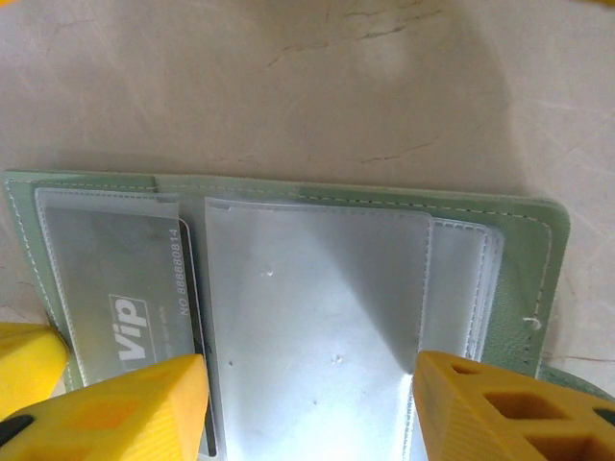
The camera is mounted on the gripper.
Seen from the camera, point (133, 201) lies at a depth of 10.5 cm.
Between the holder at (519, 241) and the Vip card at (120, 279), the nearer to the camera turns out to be the holder.
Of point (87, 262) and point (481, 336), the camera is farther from point (87, 262).
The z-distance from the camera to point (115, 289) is 11.8 cm.
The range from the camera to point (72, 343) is 13.5 cm.
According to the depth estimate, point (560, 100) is 7.5 cm from the camera.
